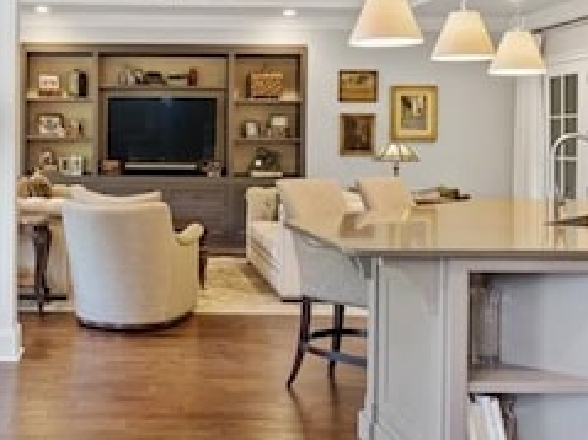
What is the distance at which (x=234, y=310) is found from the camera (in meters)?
6.14

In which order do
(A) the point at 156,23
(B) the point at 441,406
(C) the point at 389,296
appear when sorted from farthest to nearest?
(A) the point at 156,23
(C) the point at 389,296
(B) the point at 441,406

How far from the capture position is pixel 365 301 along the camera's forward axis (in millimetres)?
4000

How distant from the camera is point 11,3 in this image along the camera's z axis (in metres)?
4.38

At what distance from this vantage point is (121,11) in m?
8.79

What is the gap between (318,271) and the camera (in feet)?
13.8

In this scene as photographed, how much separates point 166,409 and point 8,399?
760 mm

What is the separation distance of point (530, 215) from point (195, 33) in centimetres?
580

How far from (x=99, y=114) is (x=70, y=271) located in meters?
3.64

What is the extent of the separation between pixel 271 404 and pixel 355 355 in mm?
801

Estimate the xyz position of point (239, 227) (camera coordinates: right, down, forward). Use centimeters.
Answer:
(-65, 8, 940)

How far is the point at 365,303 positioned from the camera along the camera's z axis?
399cm

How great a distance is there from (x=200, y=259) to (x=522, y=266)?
13.5 ft

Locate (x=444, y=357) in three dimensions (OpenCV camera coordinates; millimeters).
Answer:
(465, 444, 2889)

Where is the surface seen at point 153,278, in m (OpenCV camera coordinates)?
(-0.92, 0.38, 5.30)

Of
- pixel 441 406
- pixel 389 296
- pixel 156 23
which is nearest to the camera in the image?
pixel 441 406

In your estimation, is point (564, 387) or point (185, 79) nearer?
point (564, 387)

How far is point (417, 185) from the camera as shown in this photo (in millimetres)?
10118

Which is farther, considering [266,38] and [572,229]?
[266,38]

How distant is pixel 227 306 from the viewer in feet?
20.6

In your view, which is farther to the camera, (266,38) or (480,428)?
(266,38)

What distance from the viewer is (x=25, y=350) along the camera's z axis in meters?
4.71

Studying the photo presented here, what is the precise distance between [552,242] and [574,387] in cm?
48
